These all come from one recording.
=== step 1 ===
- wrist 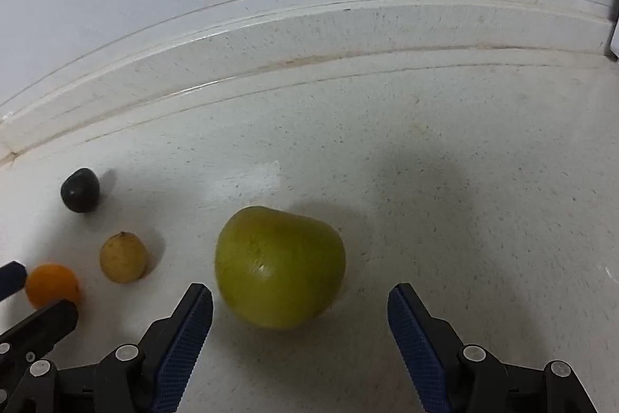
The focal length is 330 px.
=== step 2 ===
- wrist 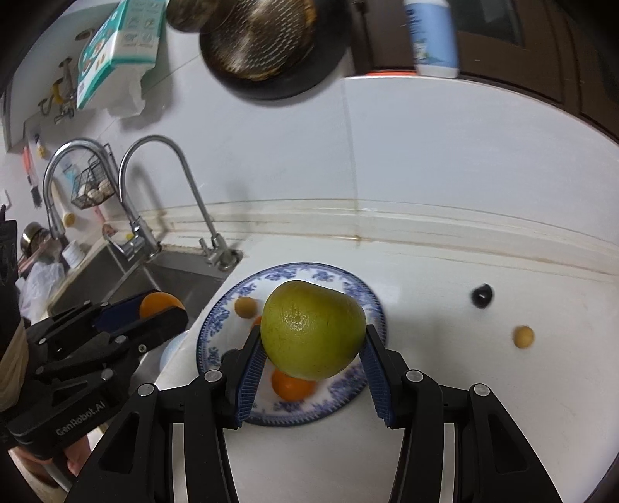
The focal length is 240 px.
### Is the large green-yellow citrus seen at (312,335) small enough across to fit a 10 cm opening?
Yes

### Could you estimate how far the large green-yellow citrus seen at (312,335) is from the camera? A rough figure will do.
9 cm

